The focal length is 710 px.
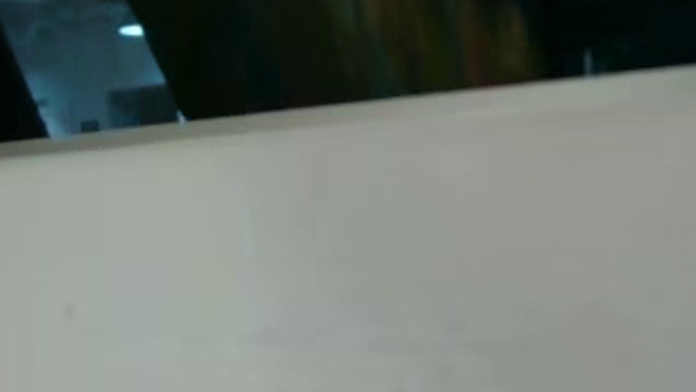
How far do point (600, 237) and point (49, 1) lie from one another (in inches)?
27.21

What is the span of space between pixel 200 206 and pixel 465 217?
11.48 inches

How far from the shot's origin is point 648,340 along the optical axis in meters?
0.577

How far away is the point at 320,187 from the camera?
70.0 cm

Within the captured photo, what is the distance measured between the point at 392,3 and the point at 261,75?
0.534ft

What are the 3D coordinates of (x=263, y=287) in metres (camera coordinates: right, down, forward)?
(-0.086, 0.096, 0.737)

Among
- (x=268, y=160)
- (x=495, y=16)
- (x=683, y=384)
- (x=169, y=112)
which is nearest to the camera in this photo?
(x=683, y=384)

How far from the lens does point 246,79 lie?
774mm

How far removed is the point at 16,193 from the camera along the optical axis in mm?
882

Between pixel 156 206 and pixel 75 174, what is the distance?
12.2 cm

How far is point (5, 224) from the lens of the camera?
89.4cm

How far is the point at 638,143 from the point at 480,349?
0.227m

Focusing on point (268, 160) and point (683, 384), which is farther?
point (268, 160)

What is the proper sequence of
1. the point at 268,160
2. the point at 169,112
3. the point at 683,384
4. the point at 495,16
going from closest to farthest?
1. the point at 683,384
2. the point at 495,16
3. the point at 268,160
4. the point at 169,112

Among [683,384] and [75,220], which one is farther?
[75,220]

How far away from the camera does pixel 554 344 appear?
2.003 feet

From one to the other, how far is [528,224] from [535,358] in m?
0.119

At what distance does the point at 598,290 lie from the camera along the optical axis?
0.591m

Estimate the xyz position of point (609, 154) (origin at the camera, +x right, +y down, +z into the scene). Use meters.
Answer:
(0.218, -0.034, 0.582)

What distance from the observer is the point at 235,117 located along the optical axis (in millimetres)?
782

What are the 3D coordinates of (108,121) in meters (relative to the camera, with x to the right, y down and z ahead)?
(-0.282, -0.087, 0.857)

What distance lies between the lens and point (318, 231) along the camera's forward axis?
704mm

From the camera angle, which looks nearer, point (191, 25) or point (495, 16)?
point (495, 16)
